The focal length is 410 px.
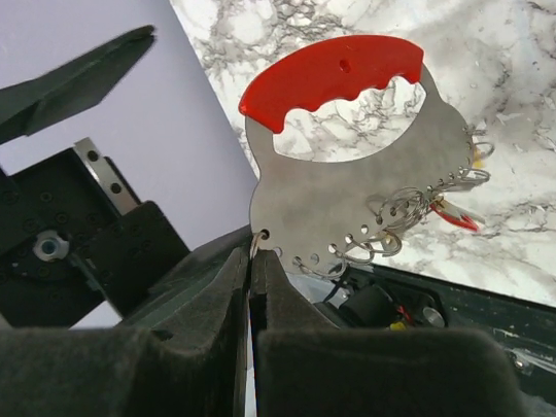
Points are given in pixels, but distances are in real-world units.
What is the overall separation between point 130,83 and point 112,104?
46mm

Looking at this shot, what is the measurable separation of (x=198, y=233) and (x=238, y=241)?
58.8 centimetres

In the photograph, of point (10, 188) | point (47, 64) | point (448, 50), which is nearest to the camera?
point (10, 188)

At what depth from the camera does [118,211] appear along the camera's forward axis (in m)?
0.210

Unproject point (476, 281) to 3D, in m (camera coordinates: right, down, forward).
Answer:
(0.200, 0.074, 0.410)

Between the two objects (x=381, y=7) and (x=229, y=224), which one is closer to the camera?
(x=381, y=7)

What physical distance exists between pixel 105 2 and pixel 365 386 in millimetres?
765

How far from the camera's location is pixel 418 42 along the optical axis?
1.056 ft

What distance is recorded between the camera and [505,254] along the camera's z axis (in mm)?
363

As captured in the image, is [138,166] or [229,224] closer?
[138,166]

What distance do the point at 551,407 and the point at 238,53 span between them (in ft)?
1.817

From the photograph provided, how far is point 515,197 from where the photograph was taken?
323 mm

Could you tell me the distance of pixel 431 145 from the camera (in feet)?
0.612

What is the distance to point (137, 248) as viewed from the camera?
0.203 m

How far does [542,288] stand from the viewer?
0.349 meters

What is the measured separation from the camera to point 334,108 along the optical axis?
0.451 metres

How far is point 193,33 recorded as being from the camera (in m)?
0.641

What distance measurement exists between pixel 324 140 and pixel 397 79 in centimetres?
15.3

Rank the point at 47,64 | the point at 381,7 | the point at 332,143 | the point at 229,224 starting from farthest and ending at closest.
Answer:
1. the point at 229,224
2. the point at 47,64
3. the point at 332,143
4. the point at 381,7

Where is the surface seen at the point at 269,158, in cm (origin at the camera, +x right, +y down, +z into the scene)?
(-0.4, -2.0, 16.1)

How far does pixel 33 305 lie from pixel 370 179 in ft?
0.526

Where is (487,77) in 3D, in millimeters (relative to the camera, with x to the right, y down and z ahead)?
(151, -94, 291)

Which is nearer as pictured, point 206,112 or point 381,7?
point 381,7
